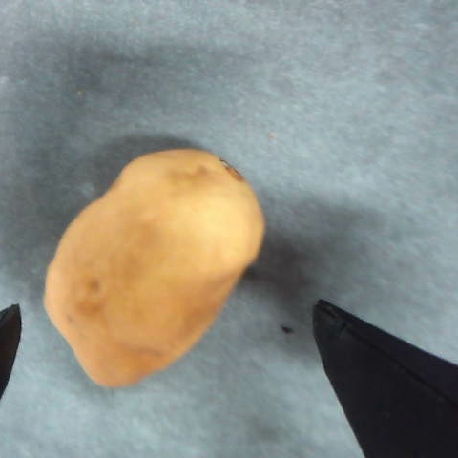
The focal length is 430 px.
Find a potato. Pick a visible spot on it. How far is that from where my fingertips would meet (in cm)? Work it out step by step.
Where the fingertips would meet: at (168, 317), depth ≈ 13.3 cm
Potato: at (154, 262), depth ≈ 13.8 cm
Forward = object depth − fingertip depth = 13.8 − 13.3 = 0.5 cm
Right of the fingertips ≈ -0.5 cm
Down from the fingertips ≈ -1.6 cm
Straight-line distance = √(forward² + right² + down²) = √(0.5² + (-0.5)² + (-1.6)²) = 1.7 cm
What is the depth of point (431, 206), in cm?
15.4
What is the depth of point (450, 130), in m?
0.150
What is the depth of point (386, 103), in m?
0.157
